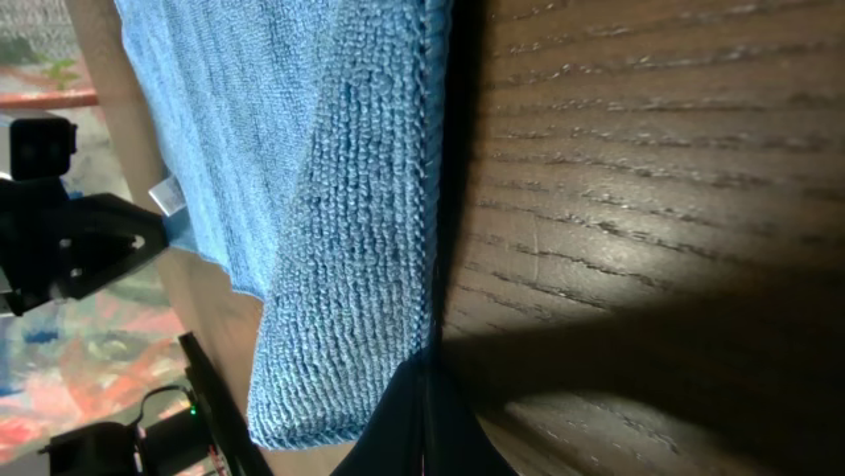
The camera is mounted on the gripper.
Query: If this photo were rotated 180 degrees, which side would the small white tag at column 168, row 197 be on, left or right?
A. left
B. right
Result: B
Query: From the wrist camera's view, on which side of the gripper, right or left, could another object sit without sharing the small white tag at column 168, row 197's side?
A. right
B. left
Result: A
